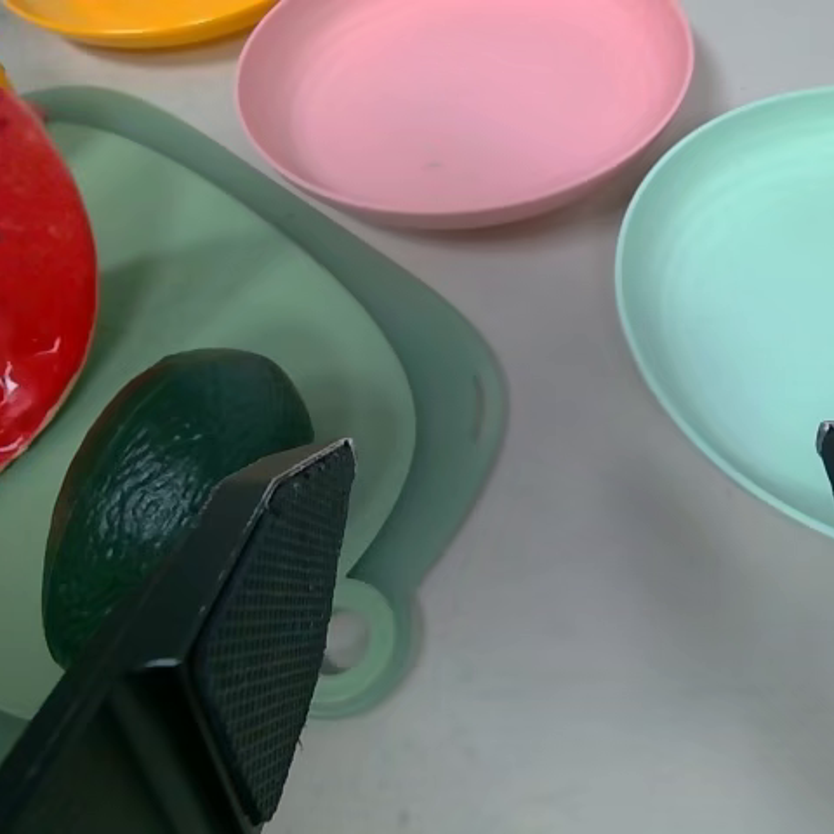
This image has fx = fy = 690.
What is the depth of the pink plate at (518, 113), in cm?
27.7
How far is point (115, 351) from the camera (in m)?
0.243
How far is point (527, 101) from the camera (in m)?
0.296
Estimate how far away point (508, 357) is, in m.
0.231
